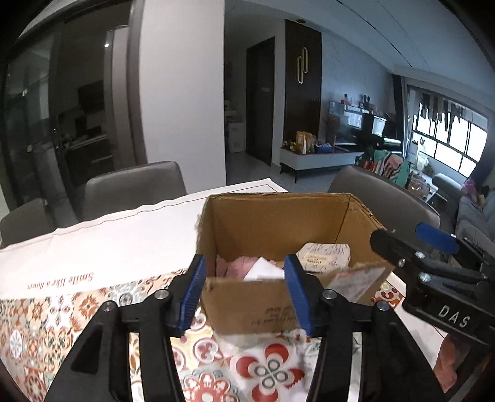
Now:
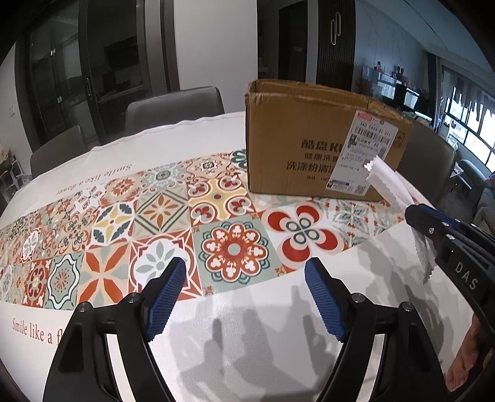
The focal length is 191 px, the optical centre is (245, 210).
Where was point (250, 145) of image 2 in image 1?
[207, 314]
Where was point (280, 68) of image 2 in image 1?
[248, 112]
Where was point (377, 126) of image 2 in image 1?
[360, 276]
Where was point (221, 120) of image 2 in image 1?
[182, 204]
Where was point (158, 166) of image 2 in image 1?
[119, 283]
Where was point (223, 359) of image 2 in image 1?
out of view
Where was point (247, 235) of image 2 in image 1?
[218, 385]
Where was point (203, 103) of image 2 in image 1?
[163, 180]
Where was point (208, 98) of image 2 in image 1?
[167, 176]
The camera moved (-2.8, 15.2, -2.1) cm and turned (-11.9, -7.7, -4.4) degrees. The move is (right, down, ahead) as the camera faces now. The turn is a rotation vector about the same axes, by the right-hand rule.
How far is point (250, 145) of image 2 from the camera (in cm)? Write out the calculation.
Match in image 1: (207, 314)
Lens distortion: too large to triangulate
Estimated depth ≈ 22.8 cm
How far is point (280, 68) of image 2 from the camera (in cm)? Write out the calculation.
Match in image 1: (248, 112)
Lens distortion: too large to triangulate
Estimated depth ≈ 268.4 cm
